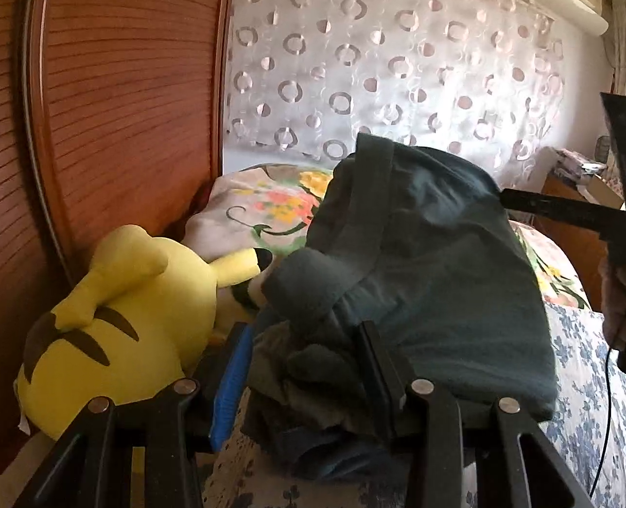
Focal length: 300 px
Of the spot at pixel (x=275, y=104) and the spot at pixel (x=388, y=157), the one farther from the camera is the spot at pixel (x=275, y=104).
The photo places the spot at pixel (x=364, y=324) at a depth of 4.1in.
Comparing how far the spot at pixel (x=171, y=210) and the spot at pixel (x=542, y=161) are from the camera, the nearer is the spot at pixel (x=171, y=210).
